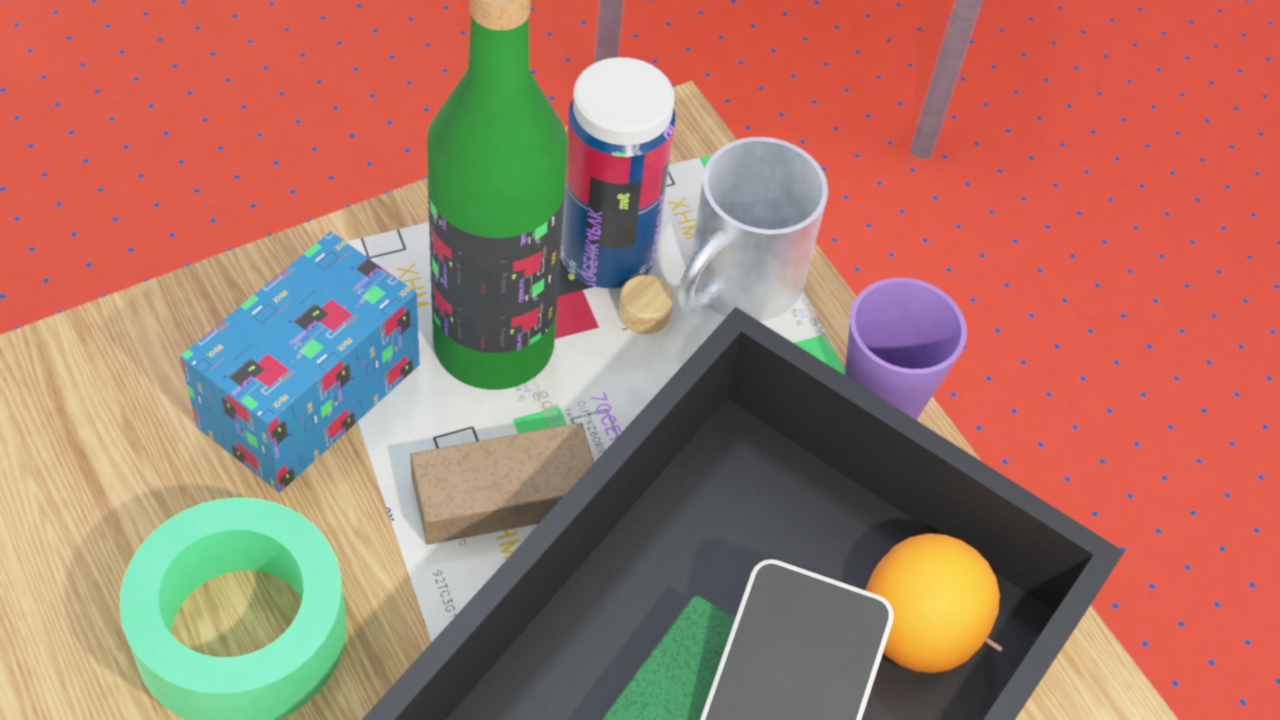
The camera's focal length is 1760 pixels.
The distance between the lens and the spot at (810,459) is 106.6 cm.
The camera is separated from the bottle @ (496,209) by 93.7 cm.
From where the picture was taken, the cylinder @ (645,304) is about 110.0 cm away.
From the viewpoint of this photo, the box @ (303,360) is 98.9 cm away.
